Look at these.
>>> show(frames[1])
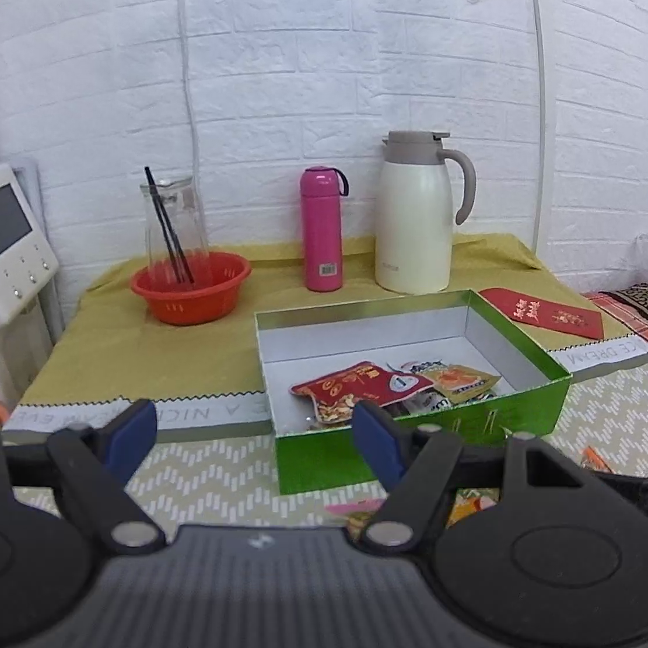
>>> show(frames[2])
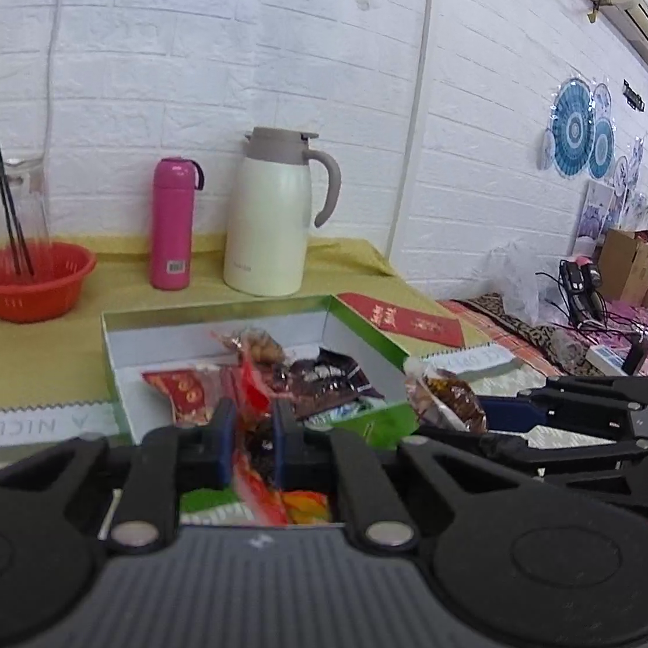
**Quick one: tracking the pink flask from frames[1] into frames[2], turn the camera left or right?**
Left

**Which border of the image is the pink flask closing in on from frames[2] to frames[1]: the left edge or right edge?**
Right edge

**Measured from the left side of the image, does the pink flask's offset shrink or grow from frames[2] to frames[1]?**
Grow

